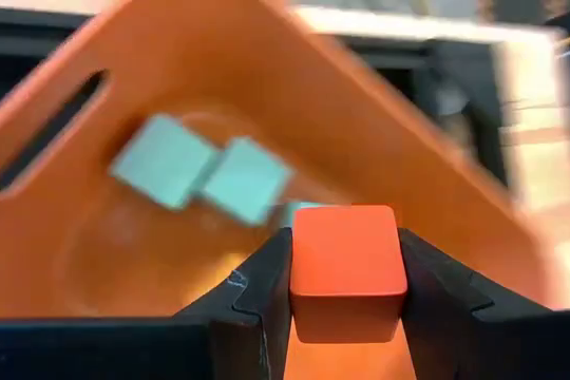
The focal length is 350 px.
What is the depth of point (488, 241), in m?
0.18
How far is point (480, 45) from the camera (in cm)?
25.2
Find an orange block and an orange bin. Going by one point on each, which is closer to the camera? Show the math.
Orange block: pixel (349, 279), depth ≈ 8.8 cm
Orange bin: pixel (51, 264), depth ≈ 14.7 cm
Compare the depths: 8.8 < 14.7
Closer: orange block
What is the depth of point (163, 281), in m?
0.16
